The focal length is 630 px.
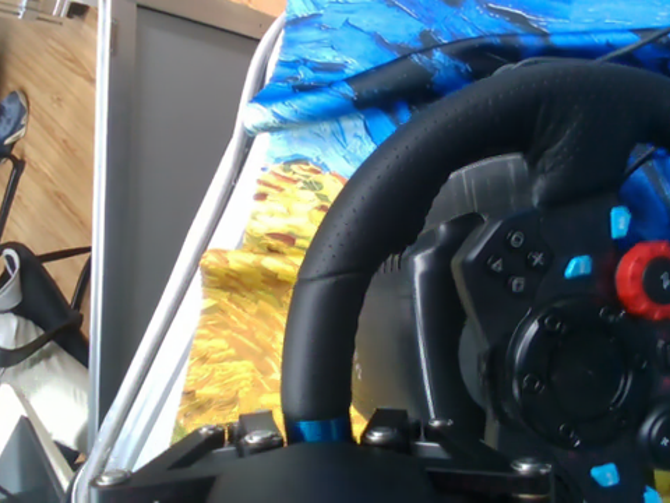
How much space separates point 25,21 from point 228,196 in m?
2.037

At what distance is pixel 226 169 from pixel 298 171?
0.076 metres

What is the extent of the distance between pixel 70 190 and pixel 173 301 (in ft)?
5.664

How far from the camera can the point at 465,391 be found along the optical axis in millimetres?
334

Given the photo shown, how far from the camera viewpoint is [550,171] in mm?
271

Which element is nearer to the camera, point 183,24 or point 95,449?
point 95,449

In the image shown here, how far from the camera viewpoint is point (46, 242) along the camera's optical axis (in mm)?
2273

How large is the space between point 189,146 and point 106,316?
9.93 inches

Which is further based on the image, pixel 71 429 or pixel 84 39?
pixel 84 39

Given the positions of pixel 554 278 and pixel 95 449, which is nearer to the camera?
pixel 554 278

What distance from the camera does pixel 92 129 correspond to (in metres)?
2.086

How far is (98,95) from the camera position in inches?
30.67

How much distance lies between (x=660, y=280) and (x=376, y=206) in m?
0.138

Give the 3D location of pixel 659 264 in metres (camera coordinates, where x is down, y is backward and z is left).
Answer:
(0.006, -0.284, -0.145)

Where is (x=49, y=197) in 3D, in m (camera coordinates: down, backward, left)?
(-0.191, -2.244, 1.015)

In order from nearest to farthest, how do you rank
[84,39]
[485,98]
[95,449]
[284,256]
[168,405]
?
[485,98] → [284,256] → [168,405] → [95,449] → [84,39]

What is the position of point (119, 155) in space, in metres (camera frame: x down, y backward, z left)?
(-0.119, -0.786, 0.269)

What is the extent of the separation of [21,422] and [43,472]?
101 millimetres

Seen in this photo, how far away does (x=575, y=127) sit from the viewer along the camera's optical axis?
0.265 m

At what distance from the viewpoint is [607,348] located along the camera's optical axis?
0.284m

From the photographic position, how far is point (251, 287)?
58.2 centimetres

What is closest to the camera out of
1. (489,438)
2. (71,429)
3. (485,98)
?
(485,98)

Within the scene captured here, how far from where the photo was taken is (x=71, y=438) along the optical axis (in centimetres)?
125.5
